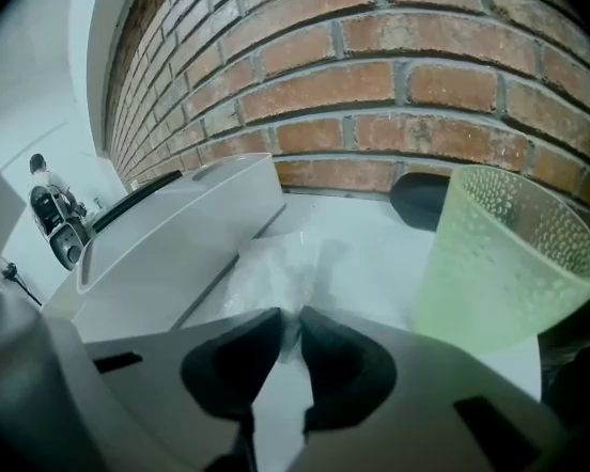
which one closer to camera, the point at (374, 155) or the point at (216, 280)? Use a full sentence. Looking at the point at (374, 155) and the point at (216, 280), the camera sits closer to the point at (216, 280).
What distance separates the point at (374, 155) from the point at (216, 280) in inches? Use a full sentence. The point at (374, 155) and the point at (216, 280) sit about 9.4 inches from each other.
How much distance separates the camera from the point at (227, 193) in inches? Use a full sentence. The distance between the lens and the point at (227, 193) is 6.0 inches.
